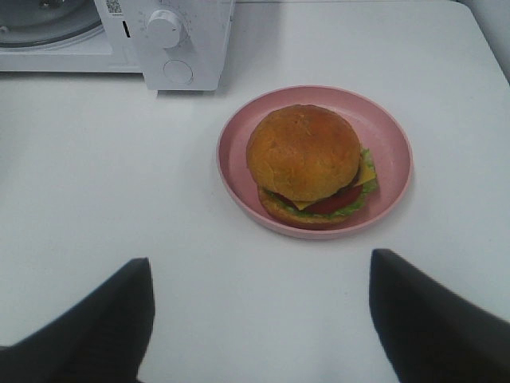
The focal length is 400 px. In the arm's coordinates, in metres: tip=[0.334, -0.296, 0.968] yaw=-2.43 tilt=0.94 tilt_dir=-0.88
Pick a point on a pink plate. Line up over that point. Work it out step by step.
Pink plate: at (390, 128)
Going straight down, the gripper lands at: (239, 378)
Error right in the image ≈ 0.164 m
Error up in the image ≈ 0.250 m
Image right, in the arm's axes = (cos(yaw), sin(yaw)) = (cos(-2.43), sin(-2.43)) = (-0.757, -0.653)
Image up, in the arm's axes = (-sin(yaw), cos(yaw)) = (0.653, -0.757)
Move = error right × image right + error up × image up = 0.164 × (-0.757, -0.653) + 0.250 × (0.653, -0.757) = (0.039, -0.296) m
New position = tip + move = (0.334, -0.296) + (0.039, -0.296) = (0.373, -0.592) m
Length of the move = √(0.039² + (-0.296)²) = 0.299 m
Already lined up (within 0.02 m)? 0.299 ≥ 0.02, so no
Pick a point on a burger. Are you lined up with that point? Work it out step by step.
Burger: at (307, 163)
Going straight down, the gripper lands at: (239, 378)
Error right in the image ≈ 0.053 m
Error up in the image ≈ 0.153 m
Image right, in the arm's axes = (cos(yaw), sin(yaw)) = (cos(-2.43), sin(-2.43)) = (-0.757, -0.653)
Image up, in the arm's axes = (-sin(yaw), cos(yaw)) = (0.653, -0.757)
Move = error right × image right + error up × image up = 0.053 × (-0.757, -0.653) + 0.153 × (0.653, -0.757) = (0.060, -0.150) m
New position = tip + move = (0.334, -0.296) + (0.060, -0.150) = (0.394, -0.446) m
Length of the move = √(0.060² + (-0.150)²) = 0.162 m
Lined up (within 0.02 m)? 0.162 ≥ 0.02, so no
